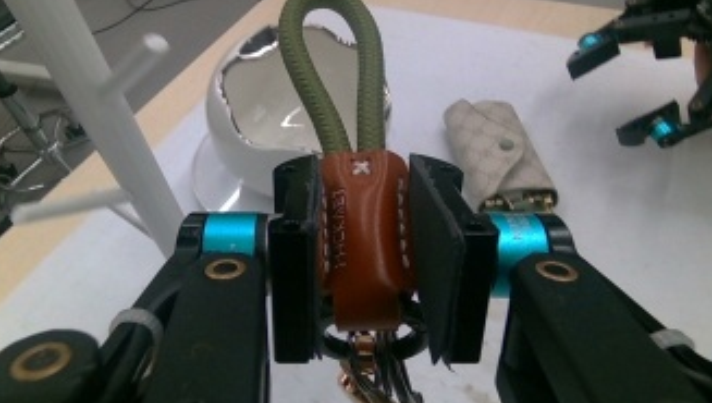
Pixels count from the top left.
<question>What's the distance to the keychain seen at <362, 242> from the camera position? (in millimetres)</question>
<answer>~98 millimetres</answer>
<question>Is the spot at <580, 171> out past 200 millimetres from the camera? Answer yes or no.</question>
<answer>yes</answer>
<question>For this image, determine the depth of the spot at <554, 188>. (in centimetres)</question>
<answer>~35.7 centimetres</answer>
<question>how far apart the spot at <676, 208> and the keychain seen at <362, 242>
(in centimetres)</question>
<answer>~36.1 centimetres</answer>
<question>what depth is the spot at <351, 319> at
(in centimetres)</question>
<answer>~9.5 centimetres</answer>
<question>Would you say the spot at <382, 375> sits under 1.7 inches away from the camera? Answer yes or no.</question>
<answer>no</answer>
